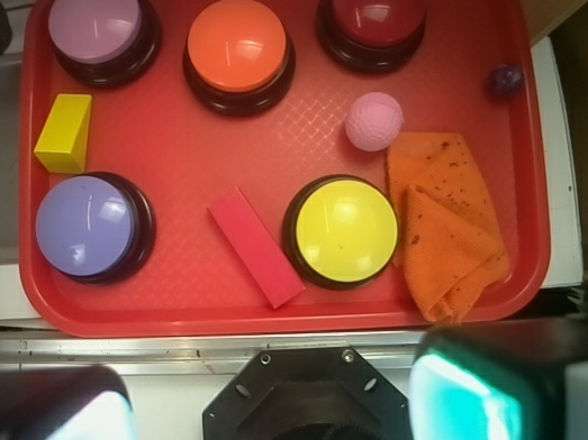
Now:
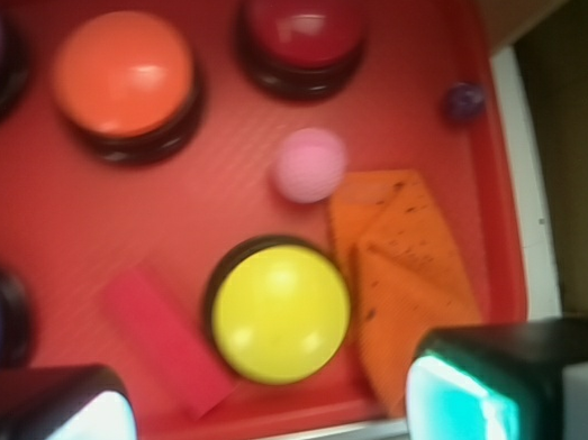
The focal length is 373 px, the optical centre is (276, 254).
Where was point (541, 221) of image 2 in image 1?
[569, 188]
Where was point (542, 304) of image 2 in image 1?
[565, 260]
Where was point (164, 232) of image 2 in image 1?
[256, 170]
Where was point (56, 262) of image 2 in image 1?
[174, 186]
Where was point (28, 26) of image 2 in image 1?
[159, 6]
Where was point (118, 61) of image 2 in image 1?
[235, 35]
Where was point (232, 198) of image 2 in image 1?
[309, 147]
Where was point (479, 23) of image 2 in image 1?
[520, 16]
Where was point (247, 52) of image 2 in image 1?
[329, 33]
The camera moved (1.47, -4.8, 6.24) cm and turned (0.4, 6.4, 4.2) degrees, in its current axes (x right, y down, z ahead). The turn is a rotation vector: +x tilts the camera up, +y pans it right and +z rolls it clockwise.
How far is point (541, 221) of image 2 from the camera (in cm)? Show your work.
In image 1: (569, 188)
Lens distortion: too large to triangulate
Estimated depth ≈ 26.4 cm
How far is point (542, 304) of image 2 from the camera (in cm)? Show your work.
In image 1: (565, 260)
Lens distortion: too large to triangulate
Estimated depth ≈ 26.0 cm
